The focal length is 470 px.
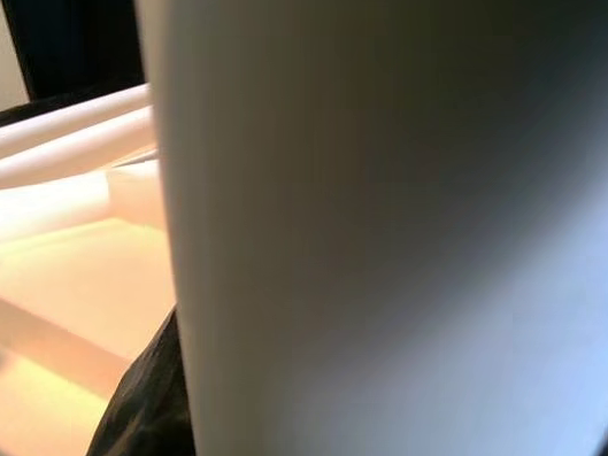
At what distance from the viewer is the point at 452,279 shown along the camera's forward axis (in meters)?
0.053

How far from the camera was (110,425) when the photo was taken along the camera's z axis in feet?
0.202

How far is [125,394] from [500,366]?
0.166 ft

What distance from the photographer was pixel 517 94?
45 millimetres

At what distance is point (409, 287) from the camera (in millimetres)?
53

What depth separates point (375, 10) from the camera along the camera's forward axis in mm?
43

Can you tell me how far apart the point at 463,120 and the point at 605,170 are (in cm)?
1.7

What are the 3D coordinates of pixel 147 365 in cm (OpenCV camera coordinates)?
(-2.3, 2.1, 6.9)

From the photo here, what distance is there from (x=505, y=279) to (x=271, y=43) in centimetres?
3.6

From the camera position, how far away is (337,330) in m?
0.055

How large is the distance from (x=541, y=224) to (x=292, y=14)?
3.4 centimetres

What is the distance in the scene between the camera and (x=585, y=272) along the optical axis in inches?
2.13

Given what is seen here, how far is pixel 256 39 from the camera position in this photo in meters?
0.045

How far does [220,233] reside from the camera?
55mm

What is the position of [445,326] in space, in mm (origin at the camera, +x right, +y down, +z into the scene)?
(17, 12, 55)

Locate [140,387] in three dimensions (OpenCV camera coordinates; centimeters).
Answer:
(-2.3, 2.3, 6.5)

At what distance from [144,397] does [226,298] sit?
20 millimetres
